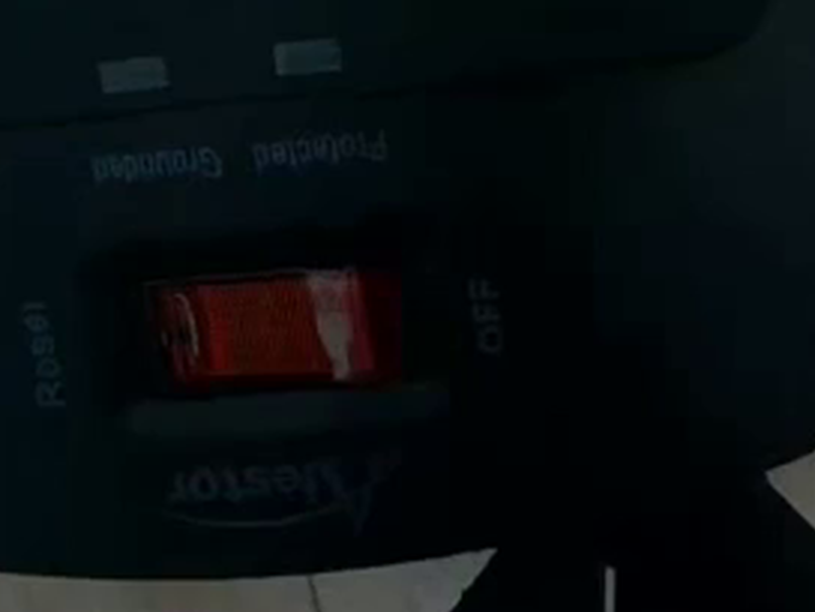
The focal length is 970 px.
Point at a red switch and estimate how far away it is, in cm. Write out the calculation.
Pixel: (295, 328)
Opposite edges: (157, 331), (397, 325)
Apparent span = √((397 - 157)² + (331 - 325)²) = 240 px
Physical span ≈ 2.0 cm
Depth = focal length × physical span / apparent span = 970 × 2.0 / 240 = 8.1 cm
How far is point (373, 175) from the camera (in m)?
0.076
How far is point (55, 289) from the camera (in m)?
0.079
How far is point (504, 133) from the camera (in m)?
0.075
